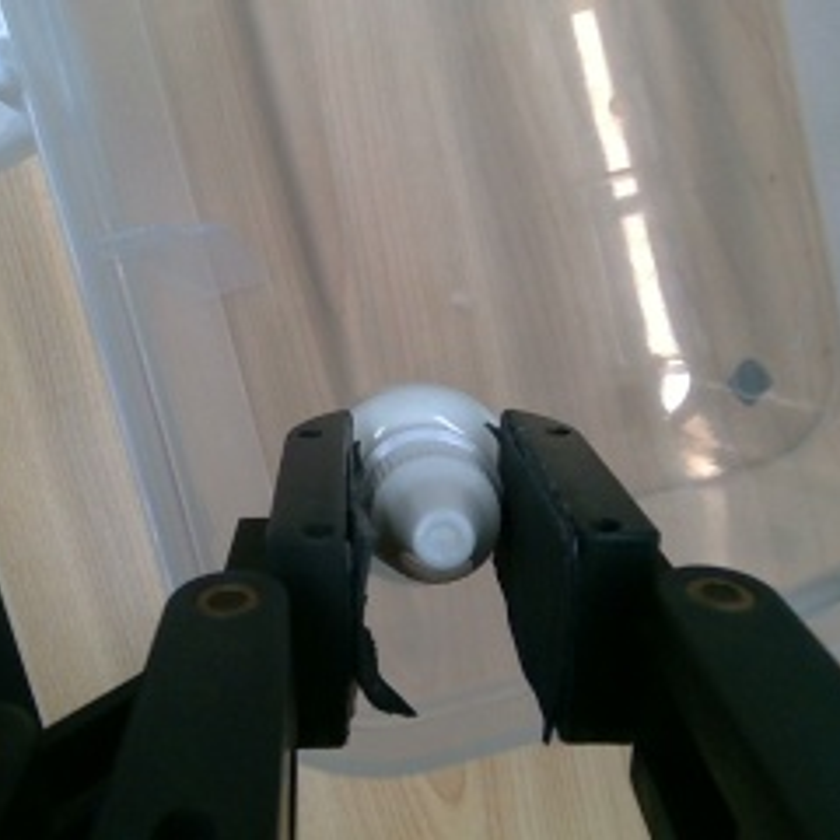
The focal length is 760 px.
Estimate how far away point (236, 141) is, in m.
0.22
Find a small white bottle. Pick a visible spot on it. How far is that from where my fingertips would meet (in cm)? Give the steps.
Where the fingertips would meet: at (422, 479), depth ≈ 11.2 cm
Small white bottle: at (425, 481), depth ≈ 9.5 cm
Ahead = object depth − fingertip depth = 9.5 − 11.2 = -1.7 cm
Right of the fingertips ≈ -0.1 cm
Down from the fingertips ≈ -0.1 cm
Distance = √(ahead² + right² + down²) = √((-1.7)² + (-0.1)² + (-0.1)²) = 1.7 cm
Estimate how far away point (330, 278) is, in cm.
22.3
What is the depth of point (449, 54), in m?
0.22
